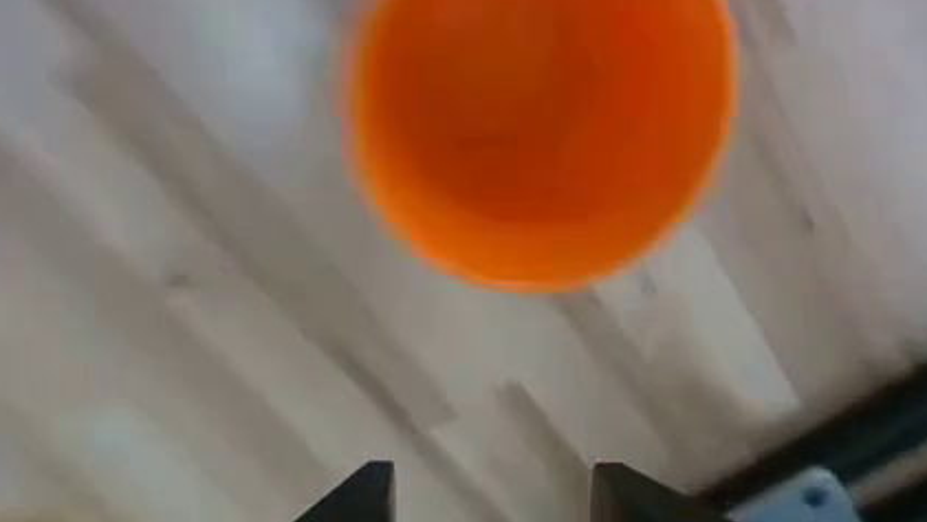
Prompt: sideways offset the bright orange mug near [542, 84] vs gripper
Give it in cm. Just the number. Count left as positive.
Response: -2.1

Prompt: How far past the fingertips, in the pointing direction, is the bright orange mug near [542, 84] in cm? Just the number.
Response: 15.7

